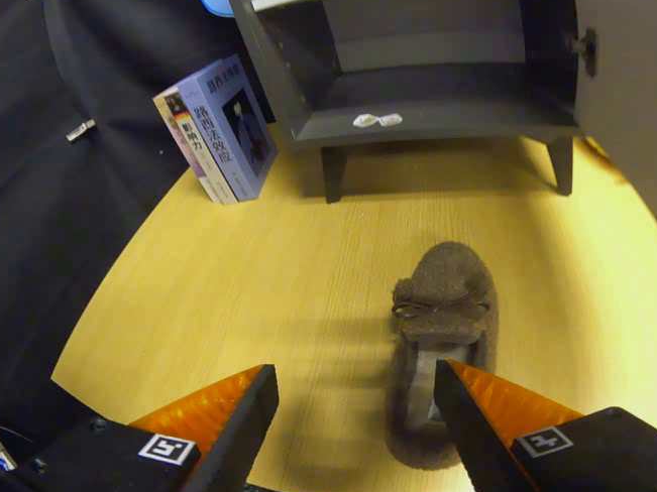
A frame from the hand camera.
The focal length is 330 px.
What's the depth of the shoe cabinet at x=408, y=118 in this frame?
Options: 0.328 metres | 0.635 metres | 1.228 metres
0.328 metres
please estimate depth for the spot at pixel x=543, y=67
Options: 0.588 metres | 0.318 metres
0.318 metres
Say the depth of the spot at pixel x=543, y=283.
Options: 0.280 metres | 0.608 metres | 0.129 metres
0.280 metres
